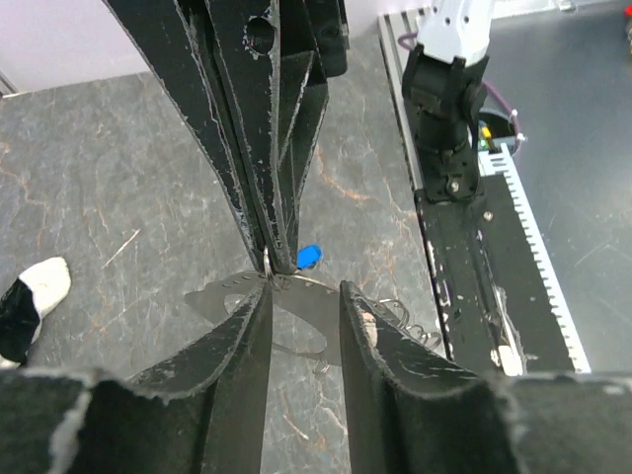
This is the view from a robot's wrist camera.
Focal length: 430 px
If you stretched a string from the spot at pixel (x=507, y=111) straight to the spot at pixel (x=613, y=152), how long would it be in inches? Digits only.
5.5
If you stretched a string from the spot at pixel (x=263, y=57) straight to the spot at pixel (x=22, y=69), how long would it be in inches? Digits only.
35.4
If you stretched a string from the spot at pixel (x=189, y=283) straight to the spot at pixel (x=546, y=151), how long would it be in inches? Digits only.
19.0
Is the spot at pixel (x=263, y=57) less than 9.1 in from the camera?
yes
